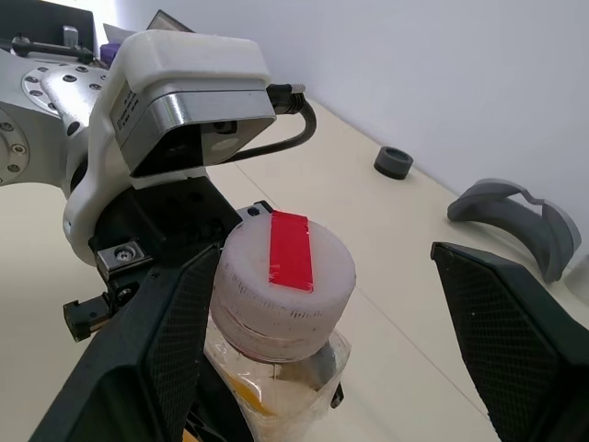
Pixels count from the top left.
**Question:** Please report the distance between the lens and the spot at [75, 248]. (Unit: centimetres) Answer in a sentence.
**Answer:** It's roughly 14.7 cm from the lens.

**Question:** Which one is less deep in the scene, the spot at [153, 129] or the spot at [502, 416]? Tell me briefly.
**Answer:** The spot at [502, 416], it seems.

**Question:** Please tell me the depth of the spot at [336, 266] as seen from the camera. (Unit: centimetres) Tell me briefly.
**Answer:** Roughly 10.5 cm from the viewpoint.

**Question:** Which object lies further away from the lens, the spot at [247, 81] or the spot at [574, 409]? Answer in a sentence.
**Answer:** My answer is the spot at [247, 81].

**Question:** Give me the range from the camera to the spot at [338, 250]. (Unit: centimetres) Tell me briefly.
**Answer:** 11.1 cm or so.

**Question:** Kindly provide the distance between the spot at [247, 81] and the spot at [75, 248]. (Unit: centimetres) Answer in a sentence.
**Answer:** It comes to 9.9 cm.

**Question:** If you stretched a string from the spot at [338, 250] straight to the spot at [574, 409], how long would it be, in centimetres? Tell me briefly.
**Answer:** Just about 6.5 cm.

